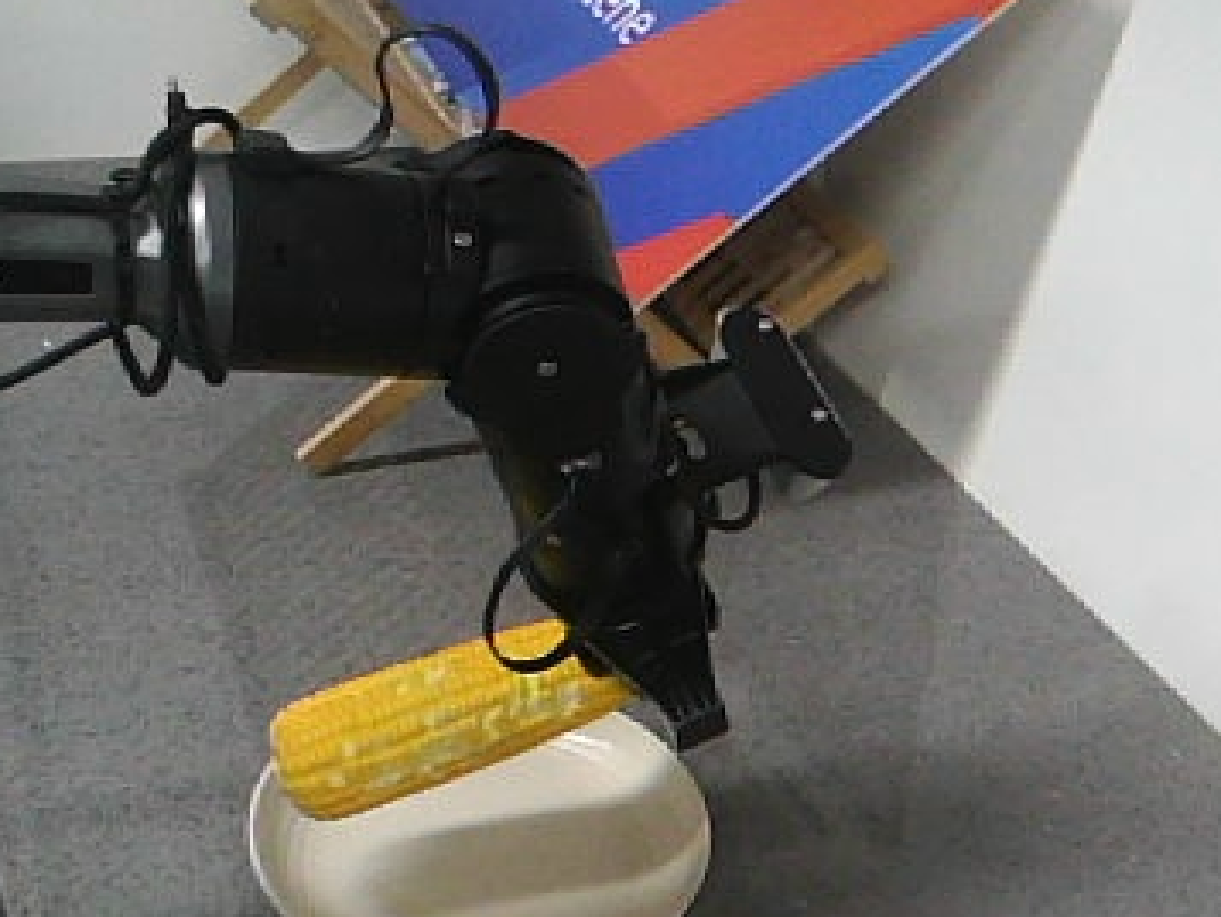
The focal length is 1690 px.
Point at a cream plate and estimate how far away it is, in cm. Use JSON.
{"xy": [521, 881], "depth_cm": 71.6}
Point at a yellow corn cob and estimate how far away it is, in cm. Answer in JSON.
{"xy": [446, 713], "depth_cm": 62.7}
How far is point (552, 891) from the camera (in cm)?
71.6
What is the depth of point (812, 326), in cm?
115.7
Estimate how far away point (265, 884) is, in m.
0.668
